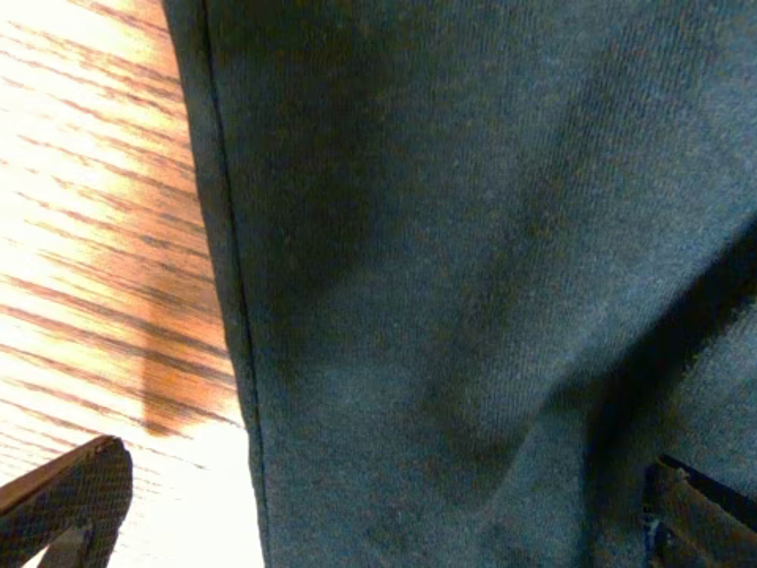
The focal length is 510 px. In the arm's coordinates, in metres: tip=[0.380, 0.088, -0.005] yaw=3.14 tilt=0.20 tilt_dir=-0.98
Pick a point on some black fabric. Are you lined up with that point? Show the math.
Black fabric: pixel (540, 191)
Where the gripper would land: (376, 451)
Error right in the image ≈ 0.027 m
Error up in the image ≈ 0.050 m
Image right, in the arm's axes = (cos(yaw), sin(yaw)) = (cos(3.14), sin(3.14)) = (-1.000, 0.002)
Image up, in the arm's axes = (-sin(yaw), cos(yaw)) = (-0.002, -1.000)
Move = error right × image right + error up × image up = 0.027 × (-1.000, 0.002) + 0.050 × (-0.002, -1.000) = (-0.027, -0.050) m
New position = tip + move = (0.380, 0.088) + (-0.027, -0.050) = (0.353, 0.038) m
Distance to move = √((-0.027)² + (-0.050)²) = 0.057 m
Lined up (within 0.02 m)? 0.057 ≥ 0.02, so no
